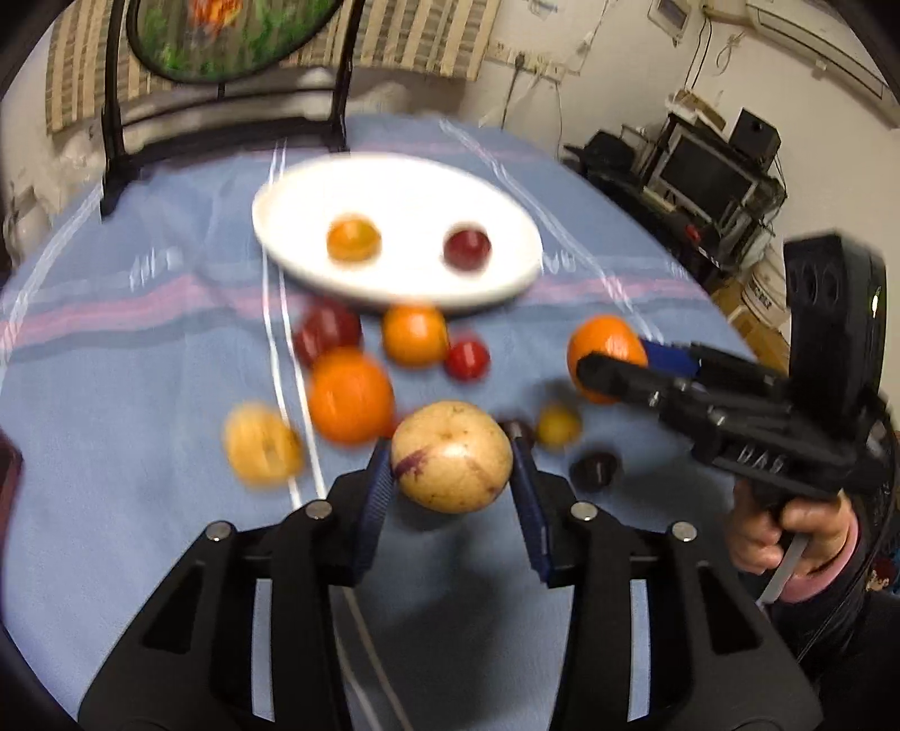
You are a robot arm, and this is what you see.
the pale speckled fruit near x=451, y=455 span across:
1.5 inches
estimated width of the red tomato near x=467, y=361:
1.1 inches
the red tomato near x=467, y=361 depth (from camera):
8.0 inches
